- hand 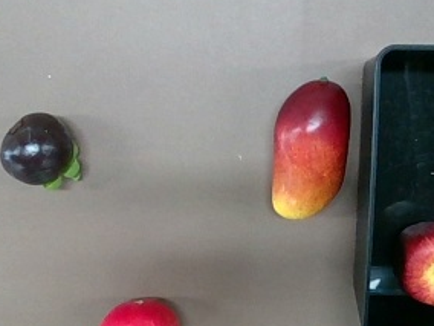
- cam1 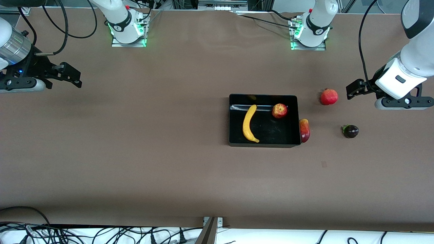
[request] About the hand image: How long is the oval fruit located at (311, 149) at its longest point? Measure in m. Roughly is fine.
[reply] 0.12
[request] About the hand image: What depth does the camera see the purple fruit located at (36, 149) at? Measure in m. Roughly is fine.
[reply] 0.49
